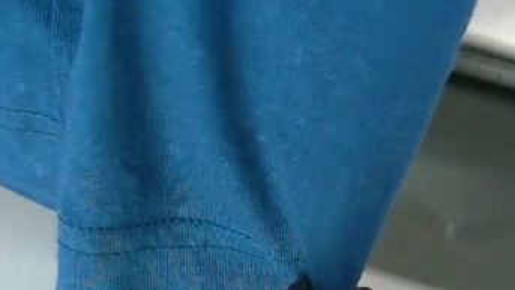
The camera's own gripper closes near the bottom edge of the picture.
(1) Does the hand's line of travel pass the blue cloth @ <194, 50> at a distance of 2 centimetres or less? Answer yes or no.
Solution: No.
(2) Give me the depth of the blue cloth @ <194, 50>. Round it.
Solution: 18 centimetres.
